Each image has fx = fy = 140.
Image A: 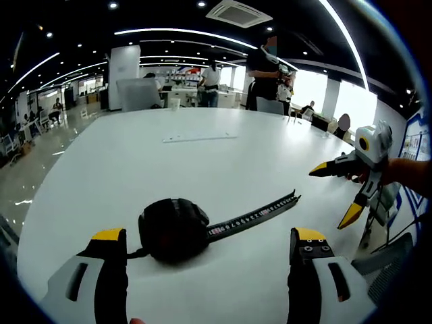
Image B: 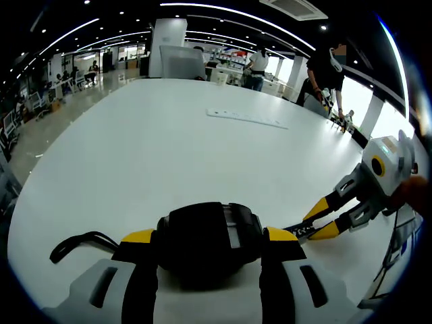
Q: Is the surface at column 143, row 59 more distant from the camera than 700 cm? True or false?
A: false
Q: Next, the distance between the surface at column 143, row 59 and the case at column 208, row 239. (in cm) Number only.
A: 580.9
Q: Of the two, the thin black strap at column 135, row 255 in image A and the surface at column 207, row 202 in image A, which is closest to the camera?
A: thin black strap at column 135, row 255 in image A
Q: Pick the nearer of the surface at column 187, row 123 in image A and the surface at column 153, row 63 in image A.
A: surface at column 187, row 123 in image A
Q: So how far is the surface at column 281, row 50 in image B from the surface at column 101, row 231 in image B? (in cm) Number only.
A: 740.8
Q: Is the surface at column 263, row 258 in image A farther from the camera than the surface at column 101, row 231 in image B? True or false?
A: true
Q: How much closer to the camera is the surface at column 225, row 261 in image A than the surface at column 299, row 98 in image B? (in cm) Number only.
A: 92.2
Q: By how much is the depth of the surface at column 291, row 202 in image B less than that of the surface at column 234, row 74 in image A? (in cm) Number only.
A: 546.9
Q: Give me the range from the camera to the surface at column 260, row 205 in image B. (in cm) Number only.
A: 20.5
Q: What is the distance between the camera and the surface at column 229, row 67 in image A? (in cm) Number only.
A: 556.2
